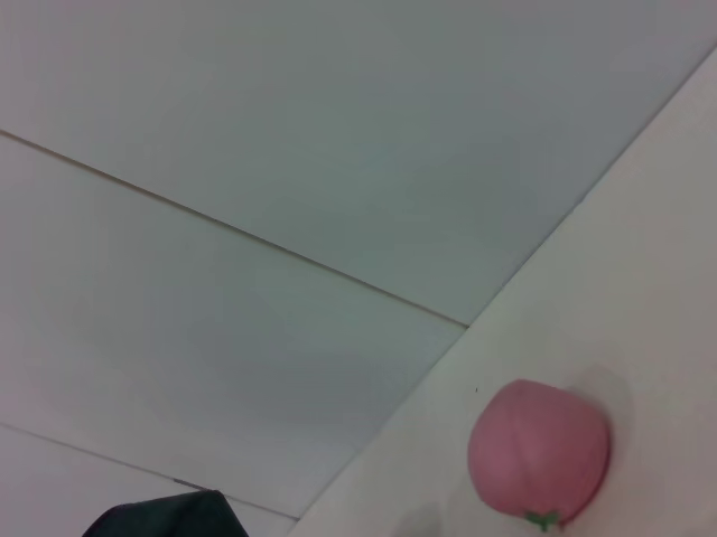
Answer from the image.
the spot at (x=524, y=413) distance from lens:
31.2 centimetres
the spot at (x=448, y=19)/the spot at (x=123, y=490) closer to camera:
the spot at (x=448, y=19)
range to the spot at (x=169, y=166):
44.4 centimetres
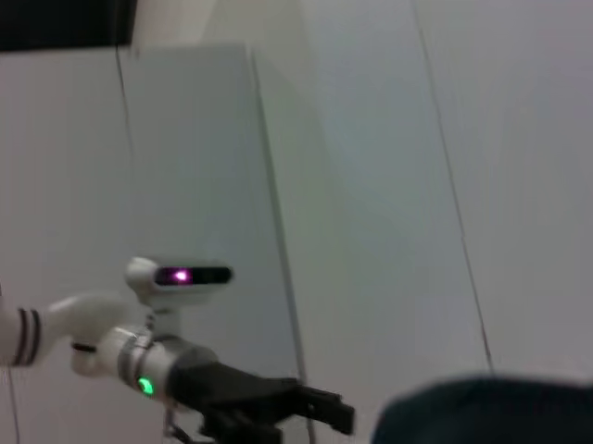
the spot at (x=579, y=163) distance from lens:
61.8 centimetres
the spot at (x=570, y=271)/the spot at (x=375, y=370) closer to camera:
the spot at (x=570, y=271)
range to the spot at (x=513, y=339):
75.1 centimetres
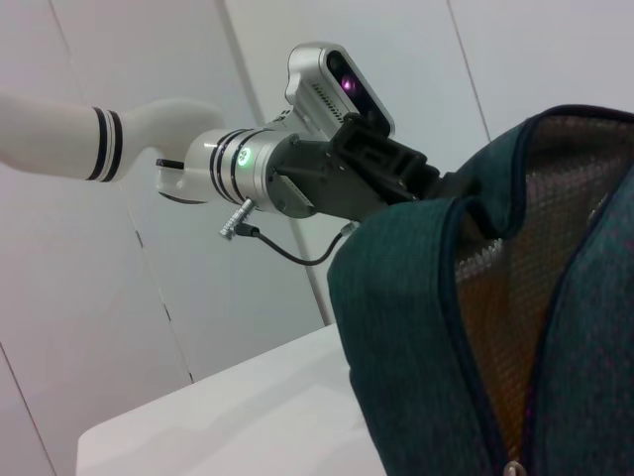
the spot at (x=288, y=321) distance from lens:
139.4 centimetres
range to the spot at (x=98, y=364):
126.4 centimetres
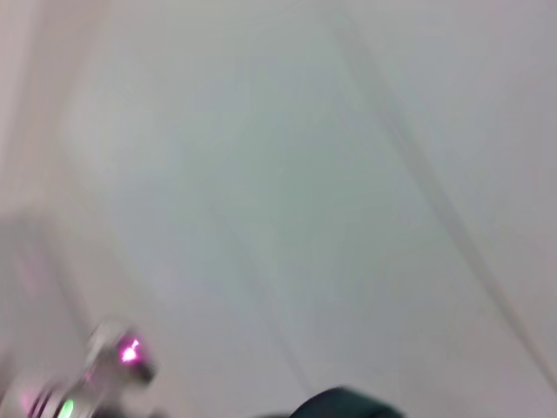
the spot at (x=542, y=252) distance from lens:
52.8 centimetres
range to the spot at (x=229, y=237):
86.6 centimetres
